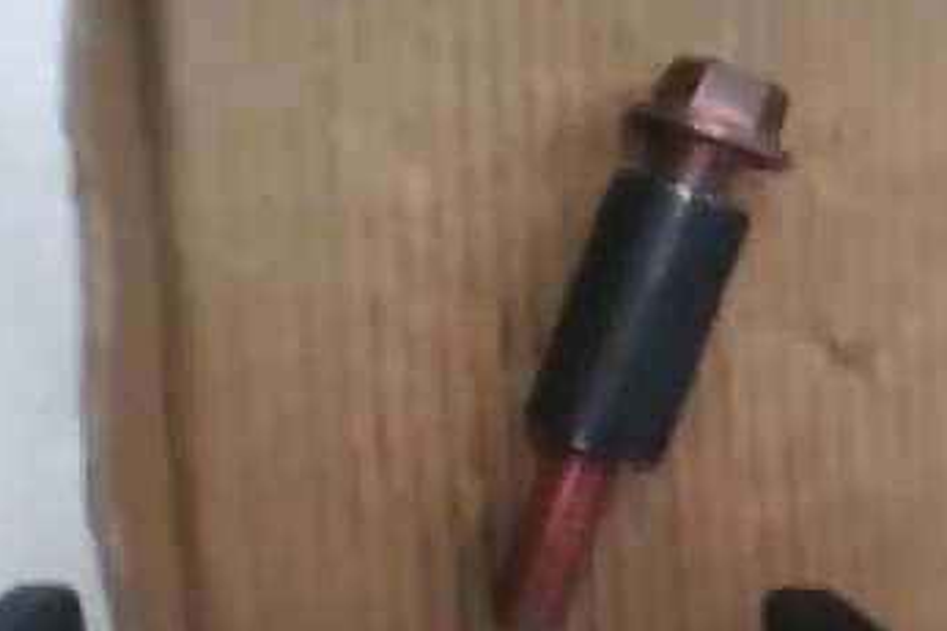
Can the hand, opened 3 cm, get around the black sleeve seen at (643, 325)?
yes

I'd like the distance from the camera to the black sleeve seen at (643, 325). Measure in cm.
roughly 15.7 cm

